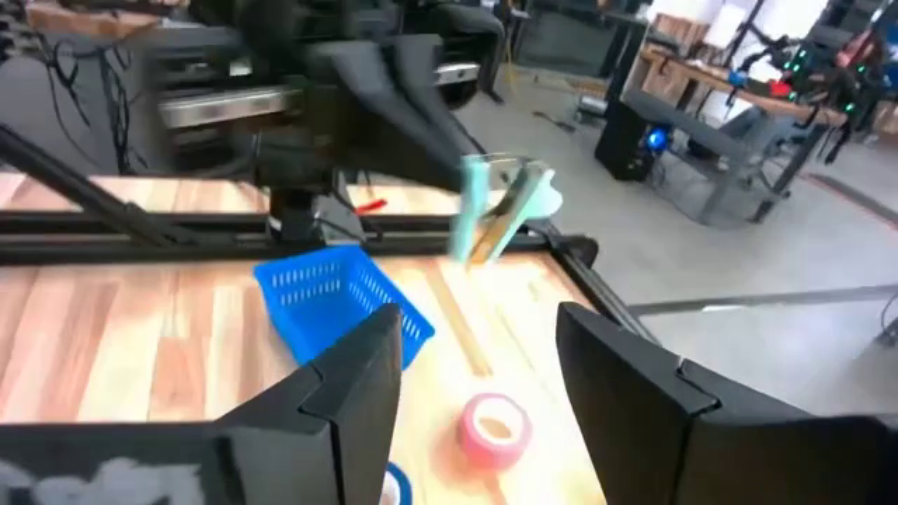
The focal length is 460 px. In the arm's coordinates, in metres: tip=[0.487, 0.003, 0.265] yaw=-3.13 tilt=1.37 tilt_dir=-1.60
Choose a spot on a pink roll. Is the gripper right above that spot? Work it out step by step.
Pink roll: at (494, 424)
Going straight down, the gripper lands: below the picture
Error right in the picture ≈ 0.074 m
Error up in the picture ≈ 0.175 m
Picture right, in the arm's axes = (cos(yaw), sin(yaw)) = (cos(-3.13), sin(-3.13)) = (-1.000, -0.012)
Picture up, in the arm's axes = (-sin(yaw), cos(yaw)) = (0.012, -1.000)
Move = error right × picture right + error up × picture up = 0.074 × (-1.000, -0.012) + 0.175 × (0.012, -1.000) = (-0.072, -0.176) m
Target = tip + move = (0.487, 0.003) + (-0.072, -0.176) = (0.415, -0.173) m
Length of the move = √((-0.072)² + (-0.176)²) = 0.190 m
Lined up (within 0.02 m)? 0.190 ≥ 0.02, so no
